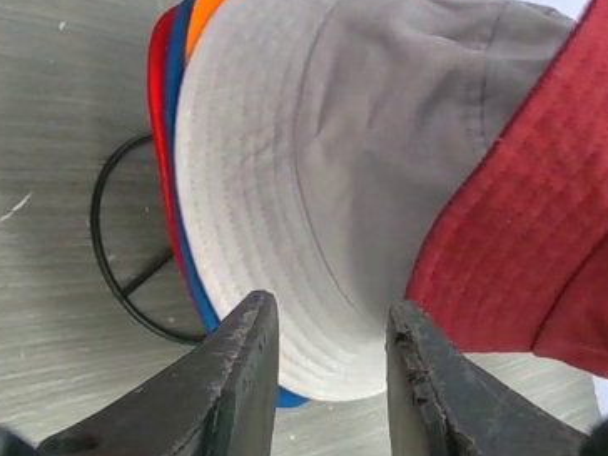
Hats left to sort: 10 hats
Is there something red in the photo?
Yes, there is.
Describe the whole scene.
Several fabric hats are gathered together, with a pale grey one in the middle, a red one on the right, and red, blue and orange edges showing behind. A thin black ring-shaped frame sticks out on the left over a greyish surface. Two dark gripper fingers reach in from the bottom.
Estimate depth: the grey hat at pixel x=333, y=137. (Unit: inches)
Around 11.4 in
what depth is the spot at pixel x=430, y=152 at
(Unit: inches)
Around 10.5 in
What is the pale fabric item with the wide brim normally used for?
Wearing on the head for shade
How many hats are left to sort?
10 hats
